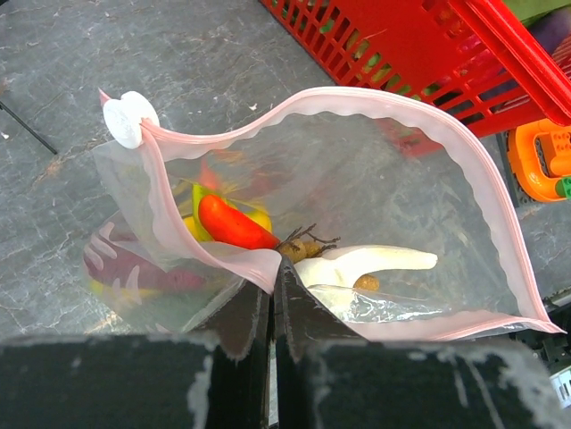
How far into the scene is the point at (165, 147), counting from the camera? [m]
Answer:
0.129 m, roughly.
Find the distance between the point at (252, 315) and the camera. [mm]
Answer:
I'd estimate 89 mm.
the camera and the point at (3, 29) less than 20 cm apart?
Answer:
no
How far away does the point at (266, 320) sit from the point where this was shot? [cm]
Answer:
Maybe 9.4 cm.
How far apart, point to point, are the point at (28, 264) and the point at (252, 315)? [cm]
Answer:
I get 38.1 cm.
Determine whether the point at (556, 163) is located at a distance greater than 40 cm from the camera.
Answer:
yes
